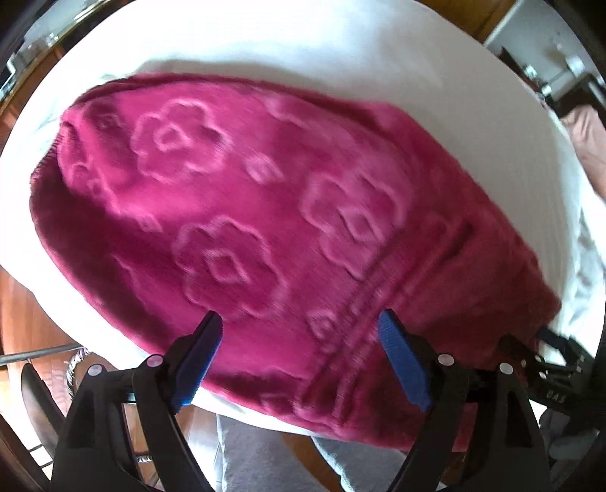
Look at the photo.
Q: How far from the camera would you say the spot at pixel column 133, row 364 is?
A. 5.7 centimeters
B. 3.3 centimeters
C. 16.5 centimeters
D. 9.7 centimeters
A: C
Q: Please tell me the depth of the spot at pixel column 116, row 355 as seen from the camera.
A. 16.2 centimeters
B. 4.4 centimeters
C. 8.4 centimeters
D. 2.3 centimeters
A: A
Q: Any idea how far the spot at pixel column 116, row 355 is from the spot at pixel column 133, row 364?
A. 3.7 centimeters
B. 2.2 centimeters
A: B
